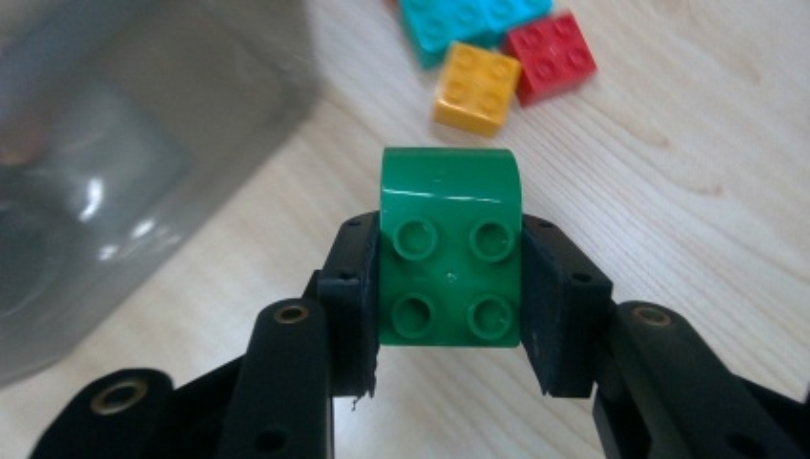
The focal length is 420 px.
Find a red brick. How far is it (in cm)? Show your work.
Pixel: (553, 54)
Opposite edges: (522, 66), (585, 43)
Size in pixels = √((585 − 522)² + (66 − 43)²) = 67 px
True size ≈ 3.1 cm
Depth = focal length × true size ÷ size in pixels = 420 × 3.1 ÷ 67 = 19.4 cm
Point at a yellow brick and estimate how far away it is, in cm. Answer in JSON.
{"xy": [476, 87], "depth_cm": 18.2}
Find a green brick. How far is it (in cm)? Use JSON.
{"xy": [449, 259], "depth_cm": 10.1}
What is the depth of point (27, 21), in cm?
20.2
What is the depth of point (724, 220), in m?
0.195
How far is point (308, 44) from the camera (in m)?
0.204
